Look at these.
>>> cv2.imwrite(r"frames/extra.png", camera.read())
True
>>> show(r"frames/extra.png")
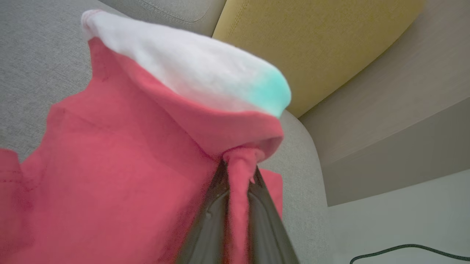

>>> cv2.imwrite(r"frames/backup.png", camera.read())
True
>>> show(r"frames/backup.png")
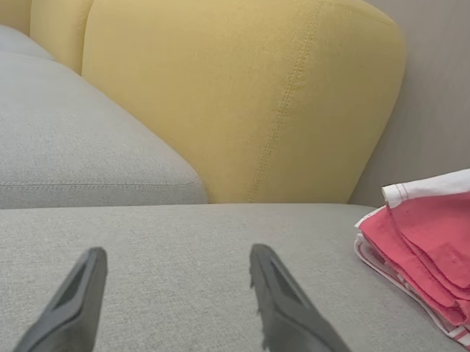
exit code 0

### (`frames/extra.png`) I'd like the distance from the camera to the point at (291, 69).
39.3 centimetres

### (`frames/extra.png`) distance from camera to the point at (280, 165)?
27.7 centimetres

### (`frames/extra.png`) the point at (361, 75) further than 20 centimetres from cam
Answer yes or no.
yes

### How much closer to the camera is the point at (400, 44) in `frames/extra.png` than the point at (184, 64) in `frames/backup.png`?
47.8 centimetres

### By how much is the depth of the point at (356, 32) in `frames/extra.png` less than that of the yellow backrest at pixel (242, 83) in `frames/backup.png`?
35.6 centimetres

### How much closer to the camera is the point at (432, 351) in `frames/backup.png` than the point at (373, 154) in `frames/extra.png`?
6.4 centimetres

